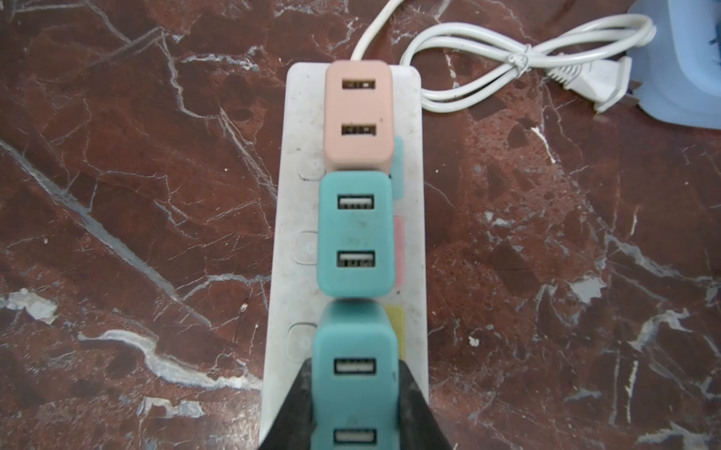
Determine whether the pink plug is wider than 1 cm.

Yes

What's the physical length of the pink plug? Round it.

About 4 cm

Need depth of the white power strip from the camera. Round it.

About 13 cm

